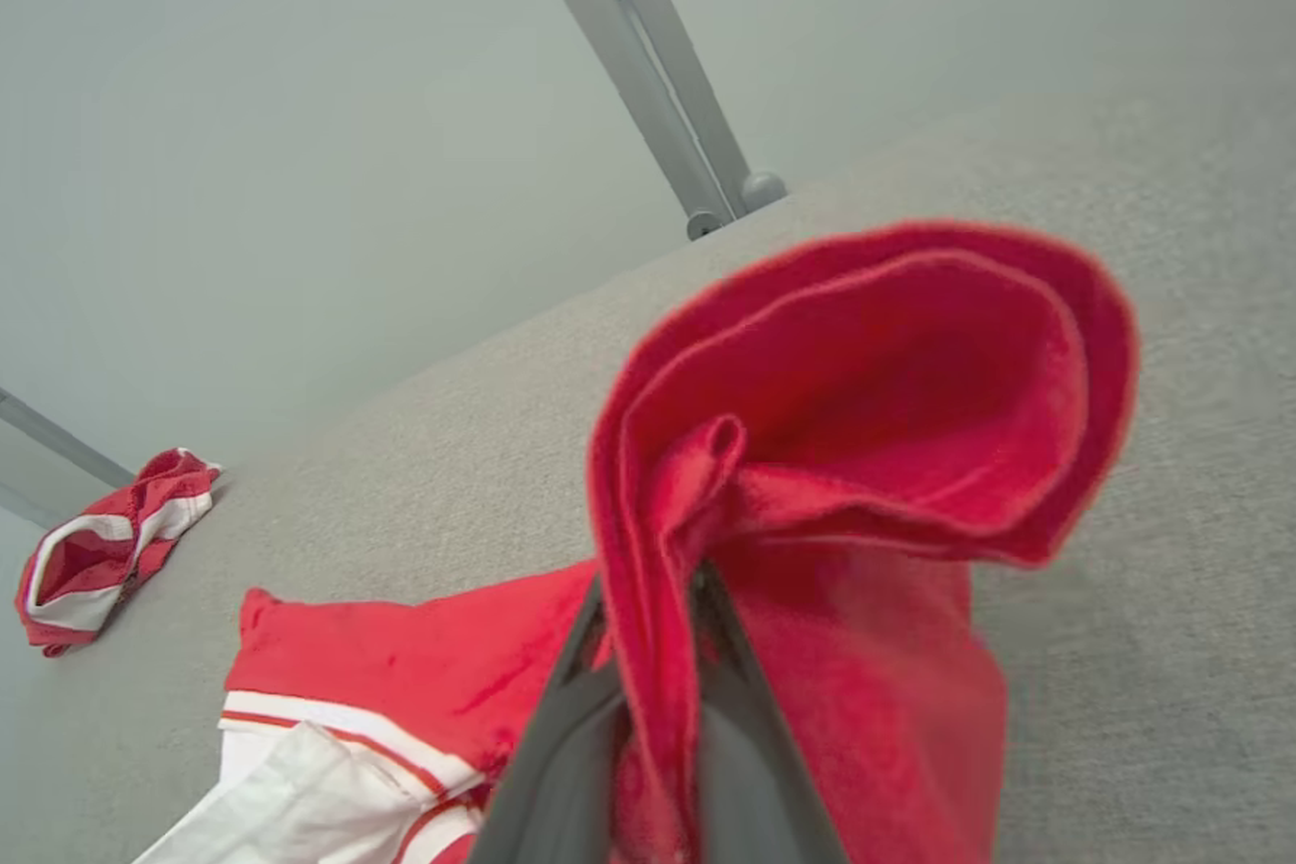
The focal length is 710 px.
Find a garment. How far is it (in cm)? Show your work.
Position in the image: (103, 553)
Opposite edges: (26, 632), (195, 456)
Span in pixels = √((195 − 26)² + (632 − 456)²) = 244 px
Actual span ≈ 18.2 cm
Distance = focal length × actual span ÷ span in pixels = 710 × 18.2 ÷ 244 = 53.0 cm
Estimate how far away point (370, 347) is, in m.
0.811
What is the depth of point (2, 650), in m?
0.826
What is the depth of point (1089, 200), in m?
0.257
